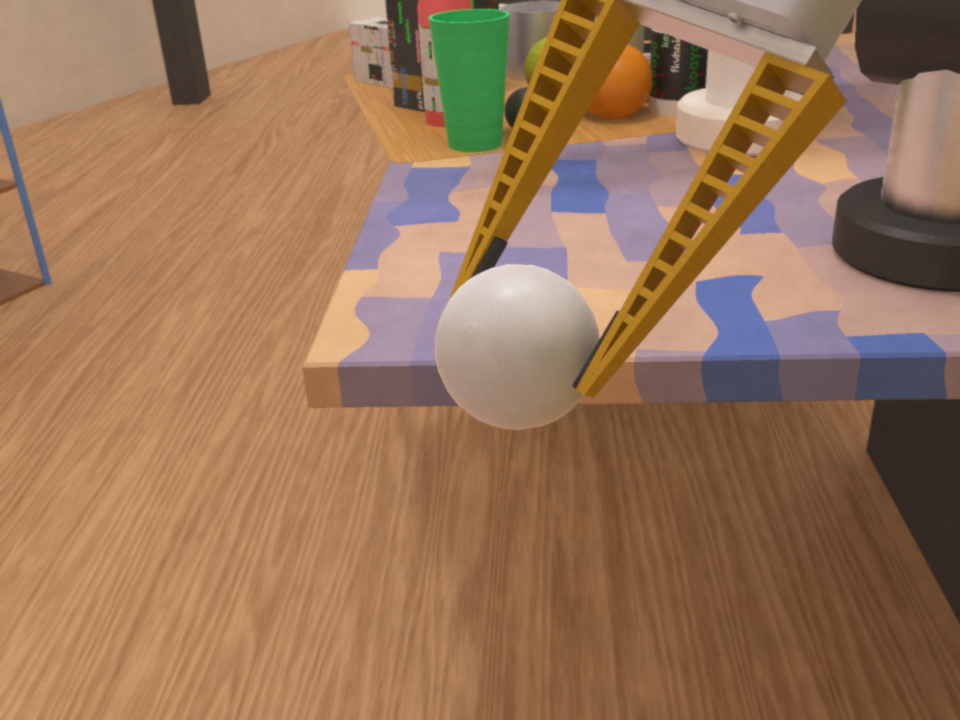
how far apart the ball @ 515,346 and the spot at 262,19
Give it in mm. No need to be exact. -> 4941 mm
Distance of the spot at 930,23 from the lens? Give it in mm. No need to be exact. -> 537 mm
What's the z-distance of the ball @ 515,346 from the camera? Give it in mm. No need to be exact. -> 306 mm
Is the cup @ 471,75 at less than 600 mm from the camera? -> No
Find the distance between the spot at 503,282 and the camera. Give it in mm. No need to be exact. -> 315 mm
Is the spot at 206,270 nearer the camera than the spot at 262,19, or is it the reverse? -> The spot at 206,270
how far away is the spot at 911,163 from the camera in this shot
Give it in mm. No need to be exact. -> 585 mm
